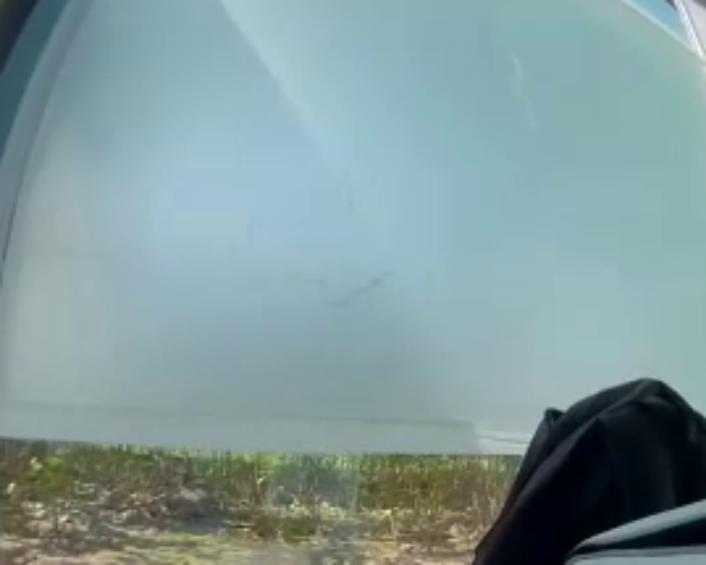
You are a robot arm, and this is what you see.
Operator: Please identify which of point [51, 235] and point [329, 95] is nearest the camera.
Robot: point [51, 235]
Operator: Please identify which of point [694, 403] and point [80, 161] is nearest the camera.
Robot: point [80, 161]
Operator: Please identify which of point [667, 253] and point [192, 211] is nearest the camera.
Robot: point [192, 211]
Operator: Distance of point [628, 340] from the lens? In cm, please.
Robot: 67.3
